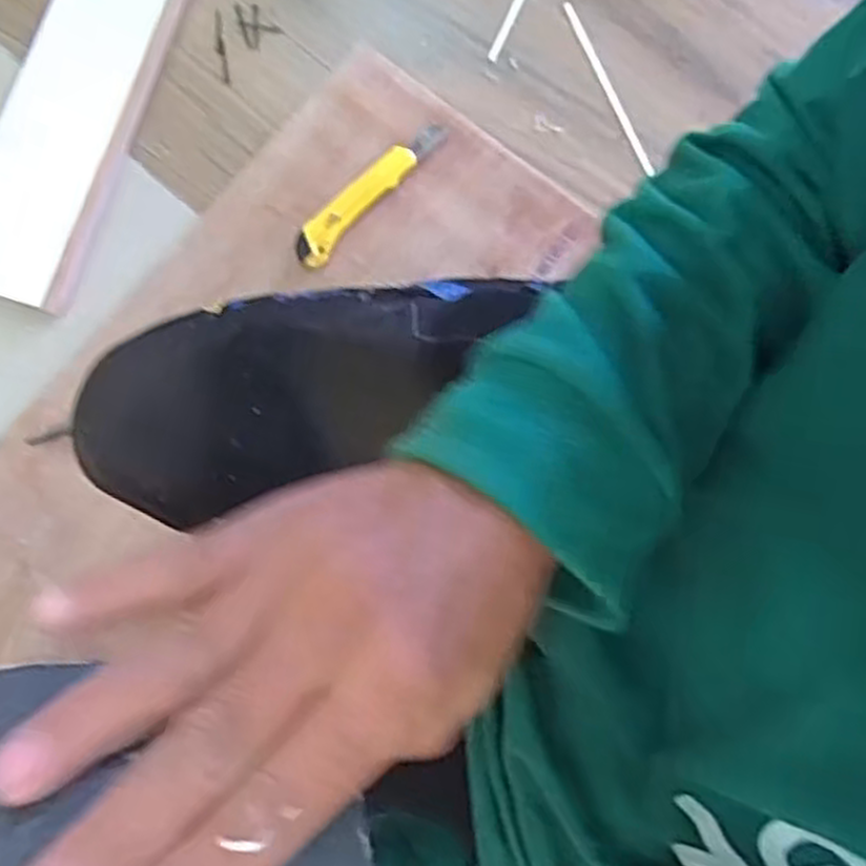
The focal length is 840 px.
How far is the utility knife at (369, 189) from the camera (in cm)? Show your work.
Edge pixels: (434, 125), (301, 265)
Real span parallel to the image plane ~ 17.9 cm
Span in the image = sqrt((434 - 301)**2 + (265 - 125)**2) = 193 px
Depth = focal length * real span / span in the image = 840 * 17.9 / 193 = 77.9 cm
